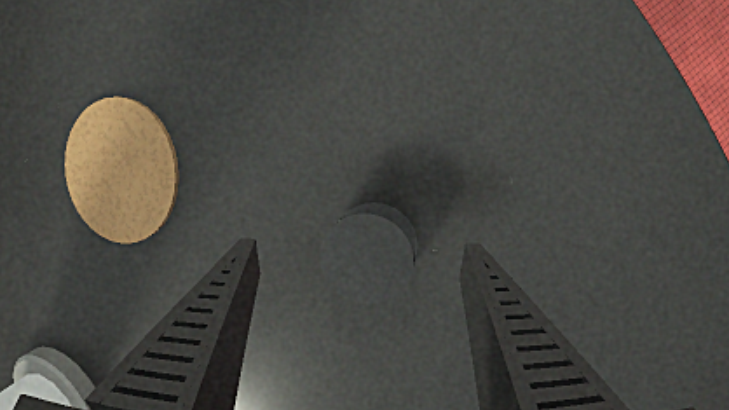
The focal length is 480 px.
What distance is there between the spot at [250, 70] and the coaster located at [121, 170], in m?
0.102
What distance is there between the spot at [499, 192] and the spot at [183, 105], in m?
0.176
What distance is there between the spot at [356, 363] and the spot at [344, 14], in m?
0.189
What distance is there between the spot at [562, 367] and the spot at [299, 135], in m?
0.190
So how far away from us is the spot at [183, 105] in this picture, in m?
0.254
